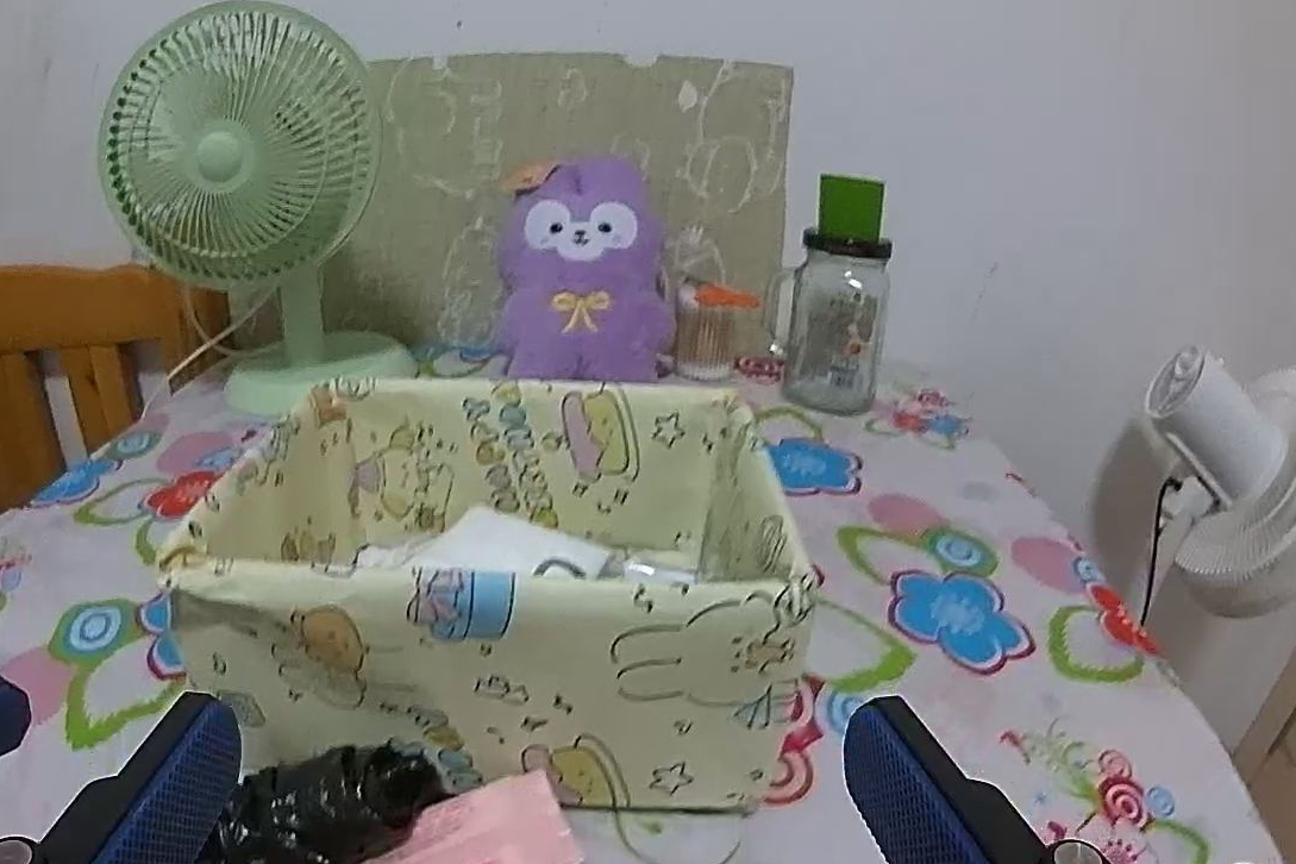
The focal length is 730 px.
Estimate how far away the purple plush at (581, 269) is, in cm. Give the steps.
Actual span ≈ 12.8 cm
Endpoints: (501, 272), (660, 267)
Apparent span = √((660 − 501)² + (272 − 267)²) = 159 px
Depth = focal length × actual span ÷ apparent span = 730 × 12.8 ÷ 159 = 58.8 cm
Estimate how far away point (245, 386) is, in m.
0.577
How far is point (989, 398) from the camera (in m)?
0.666
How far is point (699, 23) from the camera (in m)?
0.544
